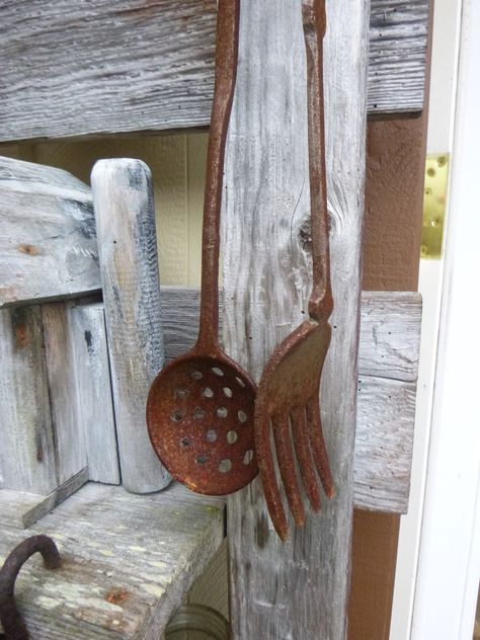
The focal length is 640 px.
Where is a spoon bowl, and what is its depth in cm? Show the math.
Position in the image: (205, 423)
Edge pixels: (189, 353), (220, 494)
Apparent size = sqrt((220 - 189)^2 + (494 - 353)^2) = 144 px
True size ≈ 9.6 cm
Depth = focal length * true size / apparent size = 640 * 9.6 / 144 = 42.7 cm
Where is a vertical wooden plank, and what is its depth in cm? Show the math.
Position in the image: (132, 308)
Edge pixels: (123, 159), (141, 490)
Apparent size = sqrt((141 - 123)^2 + (490 - 159)^2) = 331 px
True size ≈ 24.7 cm
Depth = focal length * true size / apparent size = 640 * 24.7 / 331 = 47.8 cm
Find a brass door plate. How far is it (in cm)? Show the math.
Position in the image: (434, 205)
Edge pixels: (429, 258), (438, 154)
Apparent size = sqrt((438 - 429)^2 + (258 - 154)^2) = 104 px
True size ≈ 9.6 cm
Depth = focal length * true size / apparent size = 640 * 9.6 / 104 = 59.1 cm
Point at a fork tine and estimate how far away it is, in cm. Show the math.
Position in the image: (269, 474)
Edge pixels: (257, 407), (282, 539)
Apparent size = sqrt((282 - 257)^2 + (539 - 407)^2) = 134 px
True size ≈ 8.0 cm
Depth = focal length * true size / apparent size = 640 * 8.0 / 134 = 38.2 cm
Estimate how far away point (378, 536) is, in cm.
61.6
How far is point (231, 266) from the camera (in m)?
0.441
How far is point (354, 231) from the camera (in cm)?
41.8
